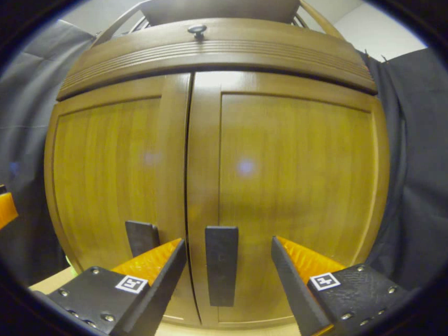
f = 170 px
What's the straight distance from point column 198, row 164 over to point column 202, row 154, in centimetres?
1.1 cm
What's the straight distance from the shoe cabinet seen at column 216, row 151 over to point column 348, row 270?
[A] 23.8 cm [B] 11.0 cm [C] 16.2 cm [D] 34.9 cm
[C] 16.2 cm
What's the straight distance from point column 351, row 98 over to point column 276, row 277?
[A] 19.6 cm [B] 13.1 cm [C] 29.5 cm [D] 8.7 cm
[C] 29.5 cm
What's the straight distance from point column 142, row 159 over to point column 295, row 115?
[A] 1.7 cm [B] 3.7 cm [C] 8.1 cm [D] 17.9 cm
[D] 17.9 cm
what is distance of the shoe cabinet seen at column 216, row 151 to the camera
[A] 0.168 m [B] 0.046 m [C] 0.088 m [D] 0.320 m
[A] 0.168 m
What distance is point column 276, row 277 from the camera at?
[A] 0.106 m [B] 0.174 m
[B] 0.174 m
